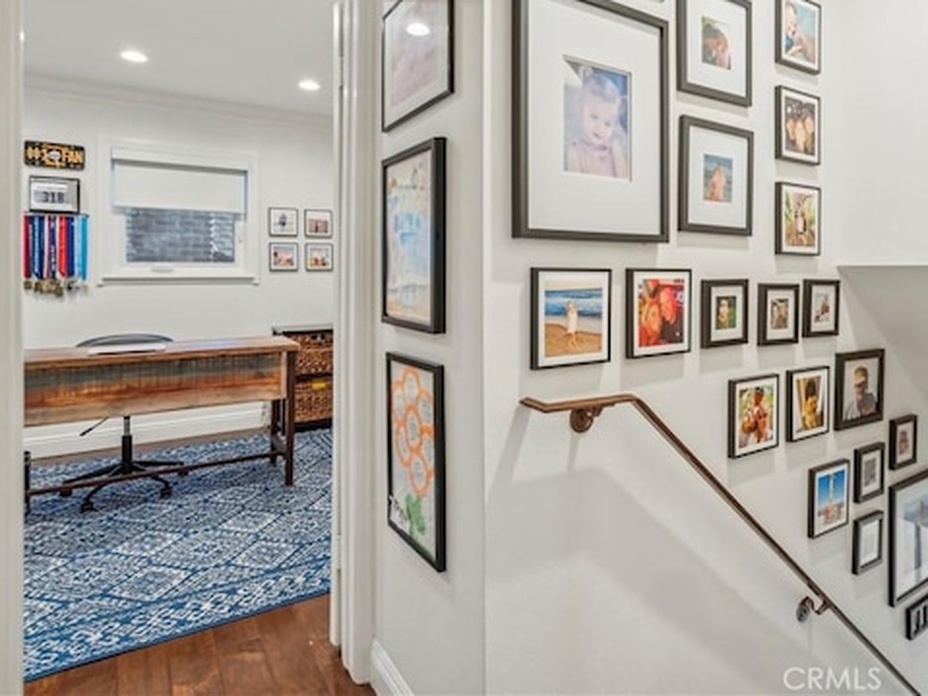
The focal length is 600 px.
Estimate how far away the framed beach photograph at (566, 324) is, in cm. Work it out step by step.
Endpoints: (569, 268), (569, 366)
Actual span ≈ 25.0 cm
Apparent span = 366 - 268 = 98 px
Depth = focal length * actual span / apparent span = 600 * 25.0 / 98 = 153.1 cm
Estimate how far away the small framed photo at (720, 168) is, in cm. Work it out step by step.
Endpoints: (714, 121), (713, 234)
Actual span ≈ 34.8 cm
Apparent span = sqrt((714 - 713)^2 + (234 - 121)^2) = 113 px
Depth = focal length * actual span / apparent span = 600 * 34.8 / 113 = 184.8 cm
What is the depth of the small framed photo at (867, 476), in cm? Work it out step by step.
Endpoints: (869, 444), (869, 500)
Actual span ≈ 22.6 cm
Apparent span = 500 - 444 = 56 px
Depth = focal length * actual span / apparent span = 600 * 22.6 / 56 = 242.1 cm
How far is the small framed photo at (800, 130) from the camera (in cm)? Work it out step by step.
Endpoints: (797, 89), (797, 162)
Actual span ≈ 25.7 cm
Apparent span = 162 - 89 = 73 px
Depth = focal length * actual span / apparent span = 600 * 25.7 / 73 = 211.2 cm
